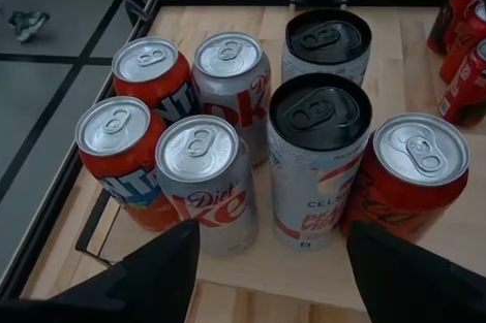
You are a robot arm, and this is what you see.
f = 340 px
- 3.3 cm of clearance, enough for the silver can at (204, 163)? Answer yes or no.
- no
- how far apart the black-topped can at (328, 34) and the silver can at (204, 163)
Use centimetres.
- 11.2 cm
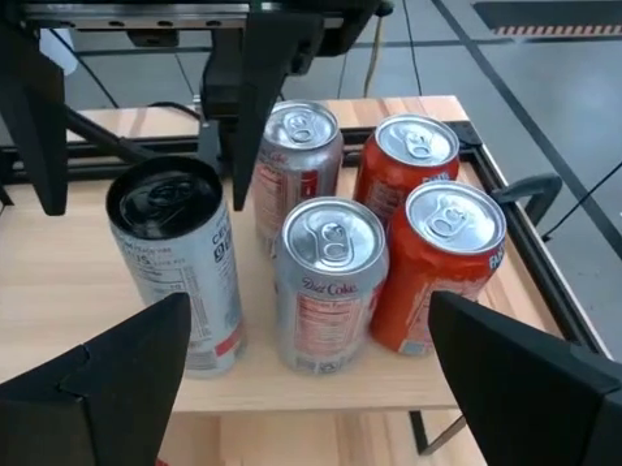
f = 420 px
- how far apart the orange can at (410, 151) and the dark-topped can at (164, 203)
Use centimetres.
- 16.7 cm
